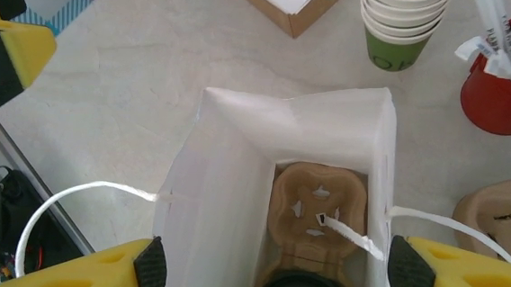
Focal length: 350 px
Dragging the spare carrier to the right in the image: toward the centre or away from the centre?
away from the centre
Is it false that the spare carrier sits left of the photo's centre?
yes
